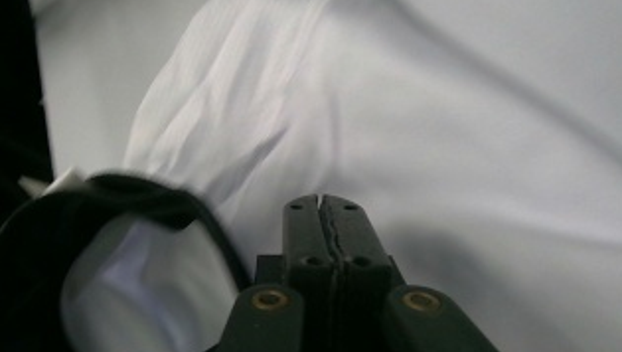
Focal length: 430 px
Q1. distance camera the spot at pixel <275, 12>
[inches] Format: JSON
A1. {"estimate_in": 6.5}

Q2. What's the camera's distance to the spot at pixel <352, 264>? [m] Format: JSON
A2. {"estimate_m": 0.078}

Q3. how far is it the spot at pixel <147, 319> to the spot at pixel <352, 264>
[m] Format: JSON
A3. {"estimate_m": 0.115}

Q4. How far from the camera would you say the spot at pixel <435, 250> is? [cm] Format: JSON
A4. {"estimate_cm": 11.5}

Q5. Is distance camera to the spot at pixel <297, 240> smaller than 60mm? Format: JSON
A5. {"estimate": false}

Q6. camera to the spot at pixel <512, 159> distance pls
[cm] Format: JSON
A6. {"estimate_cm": 11.2}

